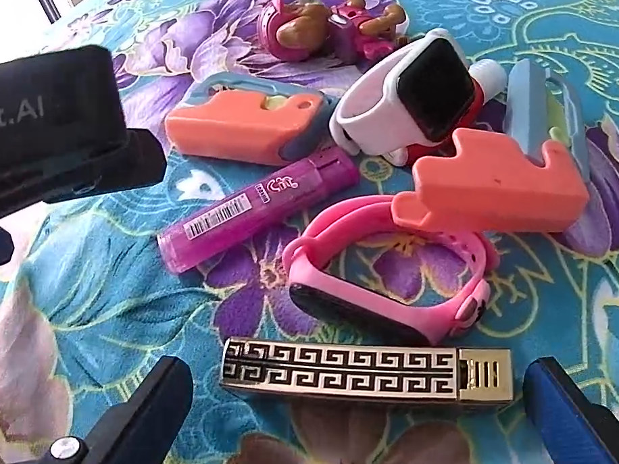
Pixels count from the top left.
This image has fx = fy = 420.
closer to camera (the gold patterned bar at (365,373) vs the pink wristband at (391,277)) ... The gold patterned bar
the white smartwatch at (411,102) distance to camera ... 13.9 cm
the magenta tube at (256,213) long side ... 8.0 cm
